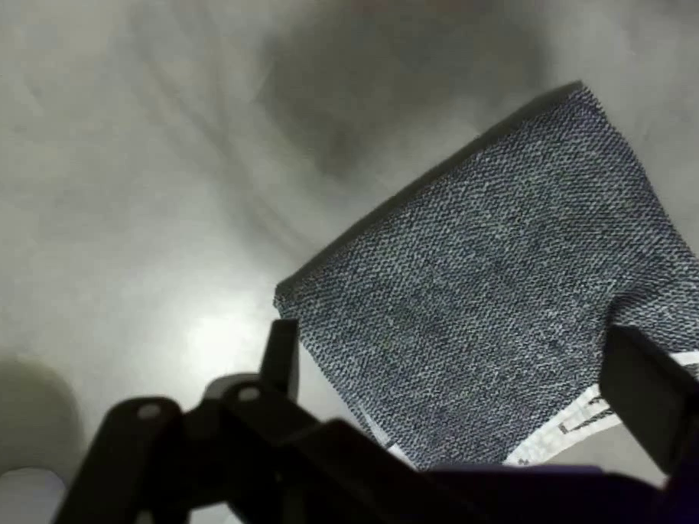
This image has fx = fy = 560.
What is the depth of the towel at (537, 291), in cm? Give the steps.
True size ≈ 22.8 cm
Opposite edges: (355, 413), (662, 208)
Apparent size = sqrt((662 - 355)^2 + (413 - 208)^2) = 369 px
Depth = focal length * true size / apparent size = 560 * 22.8 / 369 = 34.6 cm
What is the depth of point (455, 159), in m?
0.38
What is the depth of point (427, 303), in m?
0.37
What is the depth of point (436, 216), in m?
0.35
